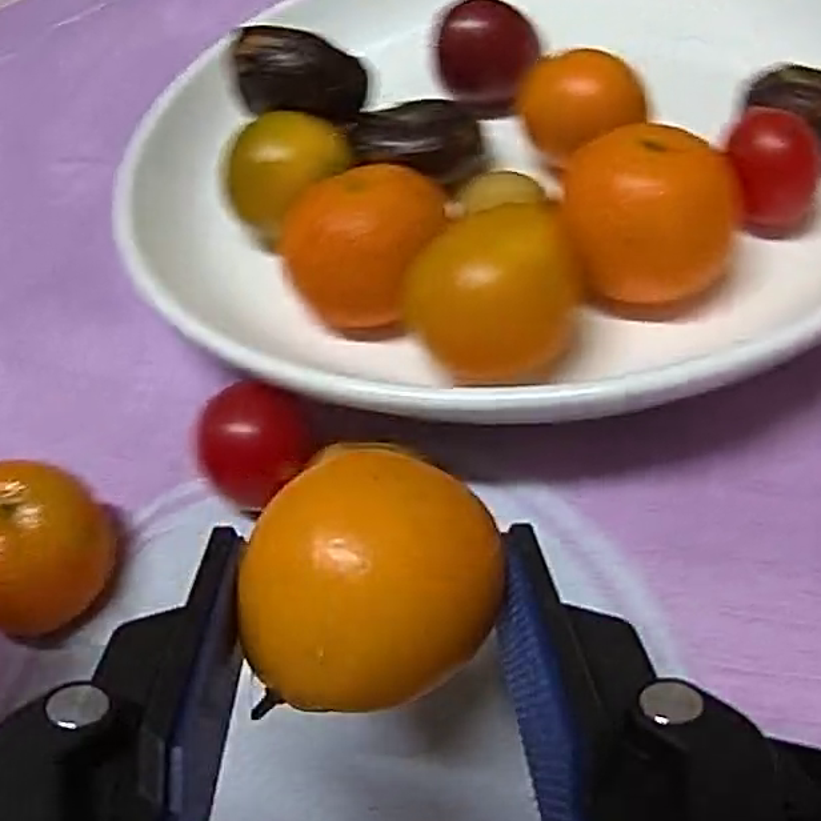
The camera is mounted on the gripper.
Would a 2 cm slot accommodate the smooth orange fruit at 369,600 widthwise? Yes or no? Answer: No.
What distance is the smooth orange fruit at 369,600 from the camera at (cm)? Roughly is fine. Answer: 10 cm.
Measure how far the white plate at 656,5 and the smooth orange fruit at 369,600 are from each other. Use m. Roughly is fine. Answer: 0.28 m.
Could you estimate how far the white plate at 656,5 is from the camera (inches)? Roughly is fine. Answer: 11 in.
